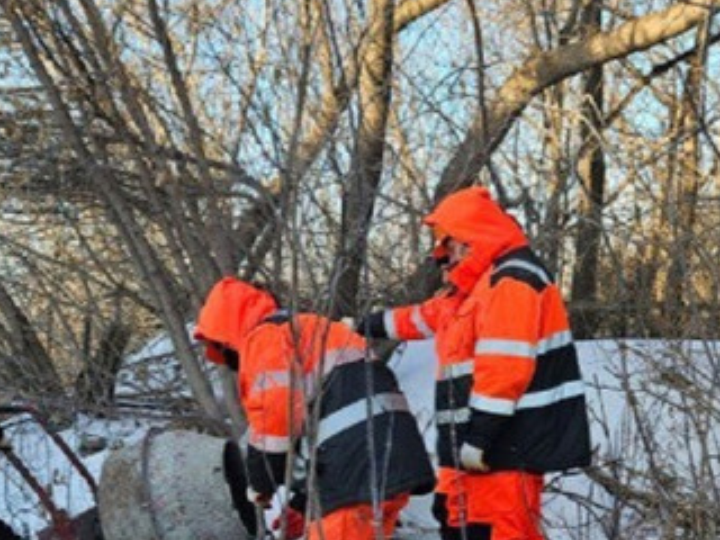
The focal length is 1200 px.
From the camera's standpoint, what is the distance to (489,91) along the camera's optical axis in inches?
320

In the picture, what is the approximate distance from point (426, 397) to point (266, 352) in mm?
3177

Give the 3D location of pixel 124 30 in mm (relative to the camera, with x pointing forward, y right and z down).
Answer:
(7525, -1472, -1489)

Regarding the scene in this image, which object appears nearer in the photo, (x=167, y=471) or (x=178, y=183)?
(x=167, y=471)

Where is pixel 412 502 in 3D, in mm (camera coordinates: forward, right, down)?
(6750, 299, 1325)

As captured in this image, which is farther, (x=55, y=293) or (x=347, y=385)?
(x=55, y=293)

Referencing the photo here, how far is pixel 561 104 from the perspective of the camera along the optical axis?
357 inches

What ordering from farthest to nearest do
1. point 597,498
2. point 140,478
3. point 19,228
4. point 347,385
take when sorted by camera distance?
point 19,228, point 597,498, point 140,478, point 347,385

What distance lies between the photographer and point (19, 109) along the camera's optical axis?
7.26 m

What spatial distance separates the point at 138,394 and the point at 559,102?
379 centimetres

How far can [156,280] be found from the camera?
22.8 feet

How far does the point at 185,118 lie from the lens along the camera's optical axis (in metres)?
6.85

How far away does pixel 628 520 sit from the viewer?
19.5 ft

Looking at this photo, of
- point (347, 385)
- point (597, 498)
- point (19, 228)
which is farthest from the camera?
point (19, 228)

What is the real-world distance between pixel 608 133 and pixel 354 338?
409 cm

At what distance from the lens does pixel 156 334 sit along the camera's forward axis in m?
10.00

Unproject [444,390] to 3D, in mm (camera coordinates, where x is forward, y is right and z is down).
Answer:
(5628, 394, 568)

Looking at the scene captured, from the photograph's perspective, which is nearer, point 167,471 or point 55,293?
point 167,471

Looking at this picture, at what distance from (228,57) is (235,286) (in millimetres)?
2133

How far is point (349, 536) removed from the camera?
432 cm

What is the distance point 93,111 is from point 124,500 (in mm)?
2686

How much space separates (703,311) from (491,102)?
11.6 feet

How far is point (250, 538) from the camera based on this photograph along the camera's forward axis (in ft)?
17.5
